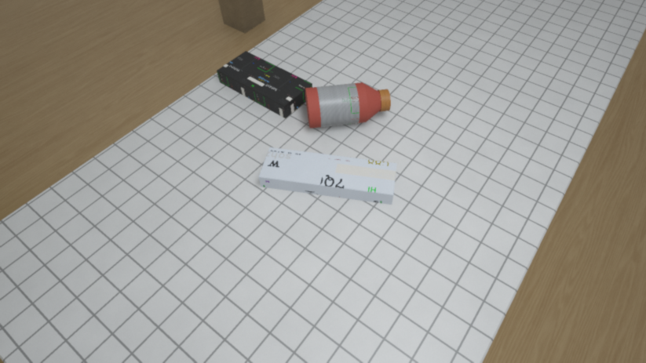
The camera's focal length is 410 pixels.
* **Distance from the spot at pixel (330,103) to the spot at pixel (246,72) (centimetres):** 16
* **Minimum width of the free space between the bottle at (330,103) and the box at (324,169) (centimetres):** 5
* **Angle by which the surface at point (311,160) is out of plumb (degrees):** 90
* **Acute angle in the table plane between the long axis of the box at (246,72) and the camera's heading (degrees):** 50
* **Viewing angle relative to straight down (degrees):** 38
